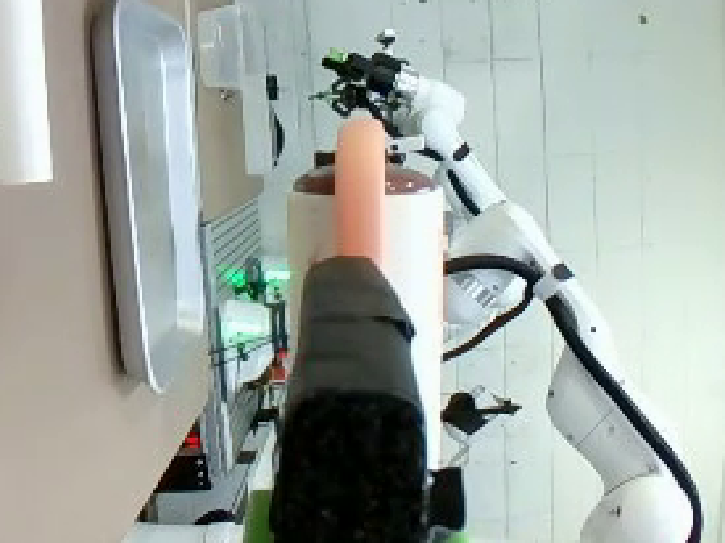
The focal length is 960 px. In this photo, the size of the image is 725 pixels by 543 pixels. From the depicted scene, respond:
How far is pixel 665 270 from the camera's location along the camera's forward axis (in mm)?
3915

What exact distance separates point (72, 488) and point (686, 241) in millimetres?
3596

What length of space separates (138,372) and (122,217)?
0.449ft

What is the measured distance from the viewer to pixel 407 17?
3.878 metres

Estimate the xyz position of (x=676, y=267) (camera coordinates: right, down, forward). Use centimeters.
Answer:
(132.7, -0.9, 390.6)

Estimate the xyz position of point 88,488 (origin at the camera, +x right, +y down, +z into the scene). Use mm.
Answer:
(-207, 168, 697)

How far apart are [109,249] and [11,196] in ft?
0.693

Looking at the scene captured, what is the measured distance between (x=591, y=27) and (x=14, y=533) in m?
3.644

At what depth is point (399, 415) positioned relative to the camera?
116 mm

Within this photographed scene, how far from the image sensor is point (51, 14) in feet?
2.176

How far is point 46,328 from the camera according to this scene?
0.629 m

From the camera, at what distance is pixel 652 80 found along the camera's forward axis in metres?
3.803

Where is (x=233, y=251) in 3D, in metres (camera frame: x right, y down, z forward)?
(-0.346, -0.053, 2.556)

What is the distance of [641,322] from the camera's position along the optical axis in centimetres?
396.0

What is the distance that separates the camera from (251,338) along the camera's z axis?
7.415 ft

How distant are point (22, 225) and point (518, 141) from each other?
3.467 metres

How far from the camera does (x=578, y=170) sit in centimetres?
390.1

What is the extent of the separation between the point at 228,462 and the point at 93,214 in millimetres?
1697
